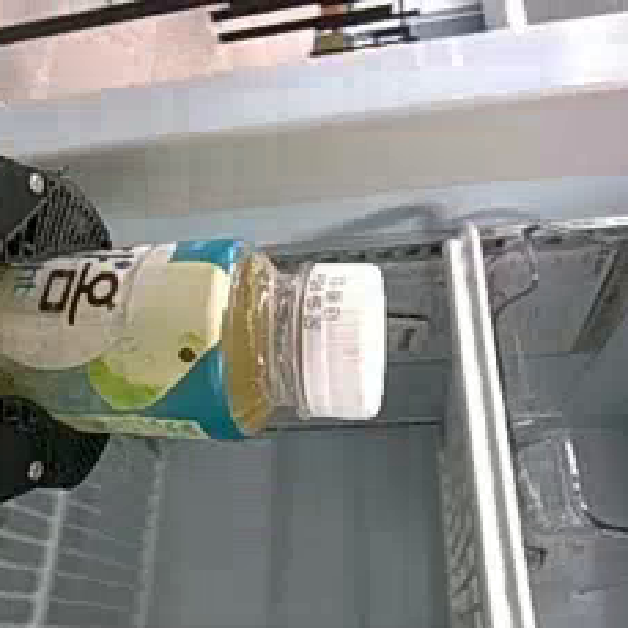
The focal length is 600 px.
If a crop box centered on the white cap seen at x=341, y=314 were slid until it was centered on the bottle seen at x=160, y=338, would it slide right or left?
Left.
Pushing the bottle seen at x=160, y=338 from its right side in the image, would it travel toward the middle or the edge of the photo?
The edge.
